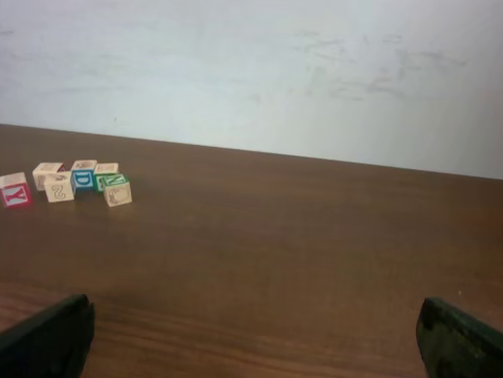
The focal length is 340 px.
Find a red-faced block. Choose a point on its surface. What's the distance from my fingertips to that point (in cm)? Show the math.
Where the fingertips would meet: pixel (252, 312), depth ~ 9.5 cm
Red-faced block: pixel (13, 185), depth ~ 42.1 cm
Ahead = object depth - fingertip depth = 42.1 - 9.5 = 32.6 cm
Right of the fingertips ~ -30.1 cm
Down from the fingertips ~ -3.8 cm
Total distance = sqrt(ahead**2 + right**2 + down**2) = sqrt(32.6**2 + (-30.1)**2 + (-3.8)**2) = 44.5 cm
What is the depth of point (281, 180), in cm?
54.3
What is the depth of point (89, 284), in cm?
32.7
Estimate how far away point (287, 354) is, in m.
0.274
